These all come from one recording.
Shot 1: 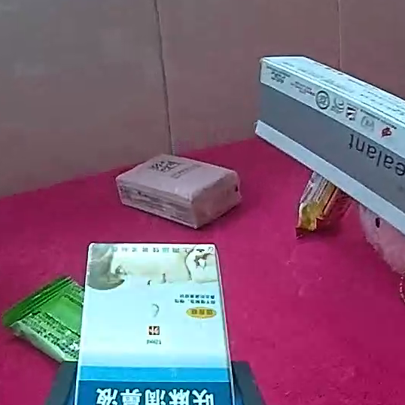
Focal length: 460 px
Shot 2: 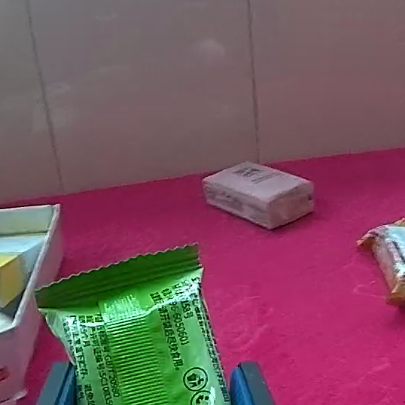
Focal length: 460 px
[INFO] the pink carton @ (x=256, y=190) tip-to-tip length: 3.3 in
